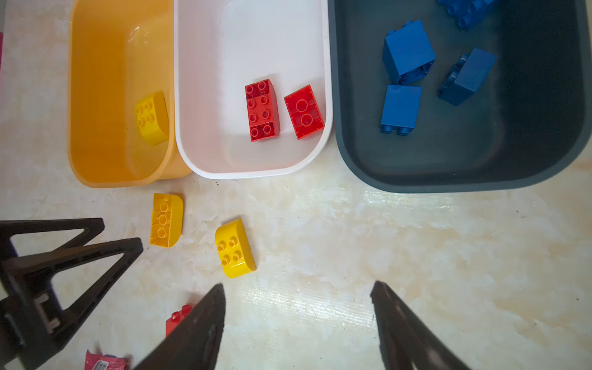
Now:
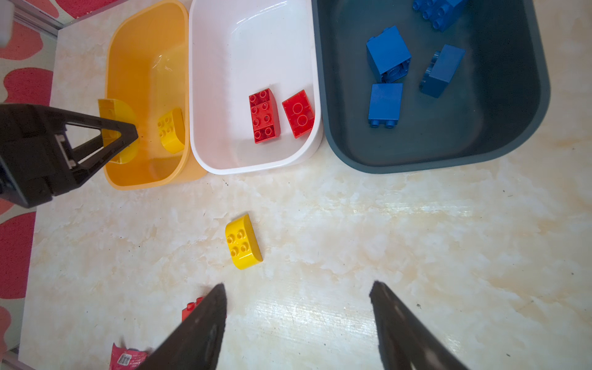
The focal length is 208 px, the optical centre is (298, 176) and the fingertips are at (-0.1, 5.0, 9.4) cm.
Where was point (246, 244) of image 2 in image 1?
[238, 252]
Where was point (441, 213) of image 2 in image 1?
[451, 230]
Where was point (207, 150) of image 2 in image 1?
[195, 148]
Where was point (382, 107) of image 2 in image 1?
[397, 113]
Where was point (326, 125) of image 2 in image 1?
[337, 132]
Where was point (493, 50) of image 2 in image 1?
[526, 59]
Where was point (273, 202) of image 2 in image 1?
[269, 206]
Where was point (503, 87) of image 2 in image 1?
[534, 103]
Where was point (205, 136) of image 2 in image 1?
[193, 132]
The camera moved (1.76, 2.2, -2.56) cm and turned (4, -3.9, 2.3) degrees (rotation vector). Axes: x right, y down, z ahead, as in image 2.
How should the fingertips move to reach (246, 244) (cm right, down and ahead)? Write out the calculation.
In image 1: (238, 252)
Lens distortion: small
Without the rotation = (238, 252) rotated by (-4, 3.9, -2.3) degrees = (255, 270)
Parallax in y = 270 − 244 = 26 px
Pixels from centre = 270 − 176 = 94 px
Depth = (focal length × move down − pixels from centre × move ahead) ÷ parallax = (208 × 2.2 − 94 × (-2.56)) ÷ 26 = (457.6 − (-240.64)) ÷ 26 = 698.24 ÷ 26 = 26.9 cm
Right of the camera ≈ -6.8 cm
Down from the camera ≈ 8.2 cm
Offset = (right, down, depth) − fingertips = (-6.8, 8.2, 26.9) − (-0.1, 5.0, 9.4) = (-6.7, 3.2, 17.5) cm
Between the fingers? no
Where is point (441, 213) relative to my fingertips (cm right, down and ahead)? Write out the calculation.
In image 1: (451, 230)
Lens distortion: small
Without the rotation = (451, 230) rotated by (-4, 3.9, -2.3) degrees = (480, 242)
Parallax in x = 480 − 441 = 39 px
Pixels from centre = 480 − 298 = 182 px
Depth = (focal length × move right − pixels from centre × move ahead) ÷ parallax = (208 × 1.76 − 182 × (-2.56)) ÷ 39 = (366.08 − (-465.92)) ÷ 39 = 832 ÷ 39 = 21.3 cm
Right of the camera ≈ 14.7 cm
Down from the camera ≈ 3.5 cm
Offset = (right, down, depth) − fingertips = (14.7, 3.5, 21.3) − (-0.1, 5.0, 9.4) = (14.8, -1.5, 11.9) cm
Between the fingers? no
